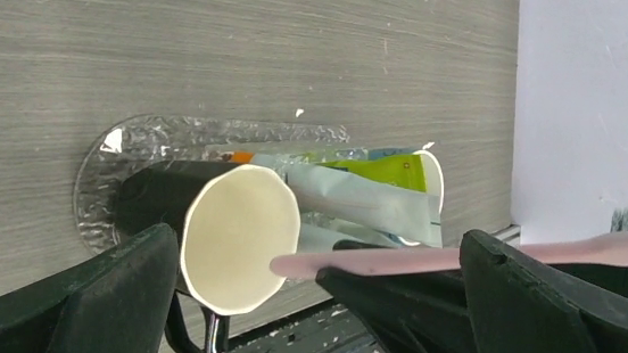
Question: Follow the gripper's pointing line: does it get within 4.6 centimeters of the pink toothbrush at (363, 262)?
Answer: No

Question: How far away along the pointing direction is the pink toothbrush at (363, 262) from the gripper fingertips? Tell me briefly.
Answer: Estimated 2.2 centimeters.

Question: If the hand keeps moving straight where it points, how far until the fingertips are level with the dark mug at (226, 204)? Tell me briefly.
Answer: Approximately 7.7 centimeters.

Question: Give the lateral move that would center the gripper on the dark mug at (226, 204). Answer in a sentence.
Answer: It comes to 5.1 centimeters to the left.

